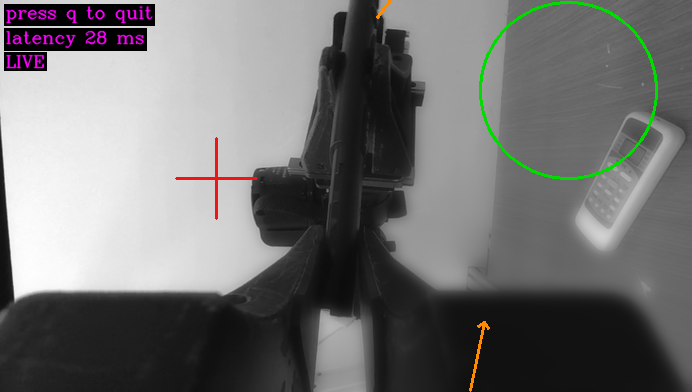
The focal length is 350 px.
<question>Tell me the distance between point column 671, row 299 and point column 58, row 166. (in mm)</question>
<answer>932</answer>
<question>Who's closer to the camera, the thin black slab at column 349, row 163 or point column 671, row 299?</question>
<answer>thin black slab at column 349, row 163</answer>
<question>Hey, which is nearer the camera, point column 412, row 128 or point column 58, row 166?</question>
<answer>point column 412, row 128</answer>
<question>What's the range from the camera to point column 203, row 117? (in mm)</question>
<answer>680</answer>
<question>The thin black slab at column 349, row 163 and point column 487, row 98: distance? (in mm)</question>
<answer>651</answer>
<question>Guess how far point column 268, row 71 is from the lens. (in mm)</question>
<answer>676</answer>
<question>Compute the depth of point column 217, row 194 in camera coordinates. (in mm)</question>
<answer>696</answer>
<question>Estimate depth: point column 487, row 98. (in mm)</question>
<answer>695</answer>
